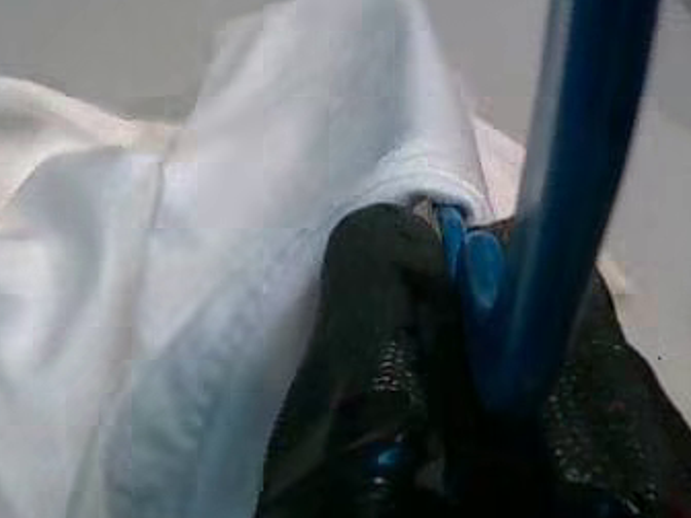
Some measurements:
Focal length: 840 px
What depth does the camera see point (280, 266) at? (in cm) Close to 11.7 centimetres.
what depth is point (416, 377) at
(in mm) About 63 millimetres.
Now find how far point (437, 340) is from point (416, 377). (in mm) They're about 6 millimetres apart.
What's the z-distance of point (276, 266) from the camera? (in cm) About 11.8 centimetres from the camera.
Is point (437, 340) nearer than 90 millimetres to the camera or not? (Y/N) Y
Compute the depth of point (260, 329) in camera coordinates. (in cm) Looks like 11.2 centimetres.
